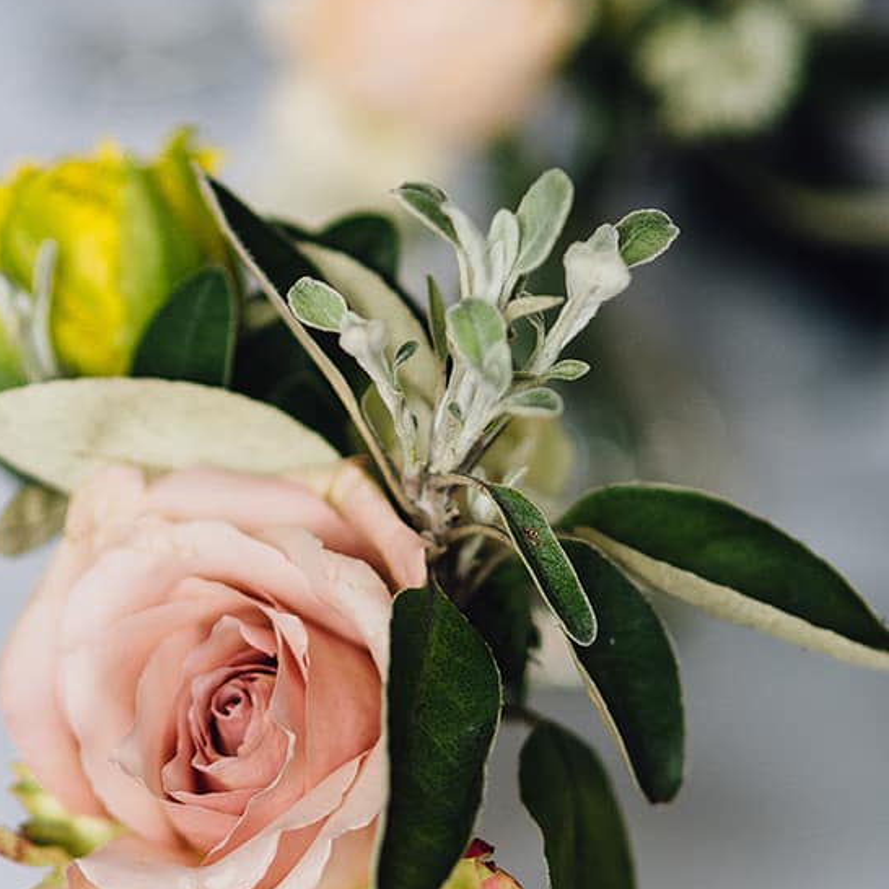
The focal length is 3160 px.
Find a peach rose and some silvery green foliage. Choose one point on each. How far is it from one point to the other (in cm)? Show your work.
Peach rose: pixel (218, 722), depth ≈ 44.3 cm
Silvery green foliage: pixel (476, 332), depth ≈ 41.0 cm
Difference in the image plane ≈ 6.1 cm
Depth difference = 44.3 − 41.0 = 3.3 cm
Straight-line distance = √(difference in the image plane² + depth difference²) = √(6.1² + 3.3²) = 6.9 cm
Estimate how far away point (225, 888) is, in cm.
42.6
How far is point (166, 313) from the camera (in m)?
0.459
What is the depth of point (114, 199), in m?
0.465
